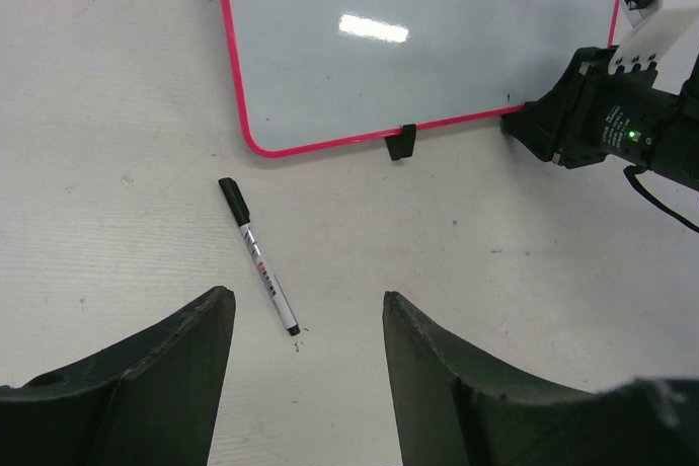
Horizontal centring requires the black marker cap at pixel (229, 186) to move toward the right.
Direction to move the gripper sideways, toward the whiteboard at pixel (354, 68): right.
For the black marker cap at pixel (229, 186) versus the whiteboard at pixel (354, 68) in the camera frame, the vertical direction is down.
